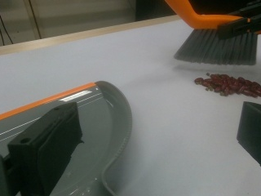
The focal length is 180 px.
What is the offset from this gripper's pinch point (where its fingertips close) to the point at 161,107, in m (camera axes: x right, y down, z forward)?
(0.026, 0.005, 0.121)

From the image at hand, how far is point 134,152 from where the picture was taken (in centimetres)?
18.0

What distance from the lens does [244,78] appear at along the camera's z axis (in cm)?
28.8

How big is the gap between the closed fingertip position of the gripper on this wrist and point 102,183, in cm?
8.6

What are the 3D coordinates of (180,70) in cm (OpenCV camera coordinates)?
(8.9, -4.8, 30.8)

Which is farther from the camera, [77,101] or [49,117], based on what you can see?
[77,101]

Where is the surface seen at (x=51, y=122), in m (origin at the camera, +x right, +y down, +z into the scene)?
(-0.031, 0.010, 0.073)

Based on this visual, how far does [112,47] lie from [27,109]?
21.2cm

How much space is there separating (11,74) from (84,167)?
0.210m

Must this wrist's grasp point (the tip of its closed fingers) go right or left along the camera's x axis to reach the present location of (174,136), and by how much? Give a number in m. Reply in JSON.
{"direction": "right", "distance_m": 0.034}

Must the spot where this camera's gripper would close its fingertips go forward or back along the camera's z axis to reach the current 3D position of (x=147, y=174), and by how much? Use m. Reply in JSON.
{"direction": "forward", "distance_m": 0.050}

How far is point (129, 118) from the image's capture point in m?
0.177

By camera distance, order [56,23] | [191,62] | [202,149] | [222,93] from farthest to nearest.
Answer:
1. [56,23]
2. [191,62]
3. [222,93]
4. [202,149]

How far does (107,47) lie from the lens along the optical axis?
0.374m

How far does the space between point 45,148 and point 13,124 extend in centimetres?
16.8

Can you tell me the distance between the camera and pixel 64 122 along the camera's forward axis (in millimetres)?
79

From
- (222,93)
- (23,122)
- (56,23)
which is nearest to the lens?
(23,122)

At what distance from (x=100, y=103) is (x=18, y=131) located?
94mm

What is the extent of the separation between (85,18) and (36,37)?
40.8 cm

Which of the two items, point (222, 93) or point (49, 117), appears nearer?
point (49, 117)

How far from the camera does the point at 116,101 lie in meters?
0.222

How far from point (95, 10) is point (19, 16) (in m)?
0.563

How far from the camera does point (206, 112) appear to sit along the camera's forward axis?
8.97 inches

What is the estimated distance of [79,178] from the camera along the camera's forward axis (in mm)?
160

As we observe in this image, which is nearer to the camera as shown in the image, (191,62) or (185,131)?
(185,131)

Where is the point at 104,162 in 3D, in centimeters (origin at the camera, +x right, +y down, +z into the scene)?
(-2.4, 6.1, 16.9)

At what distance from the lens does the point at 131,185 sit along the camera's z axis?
15.5cm
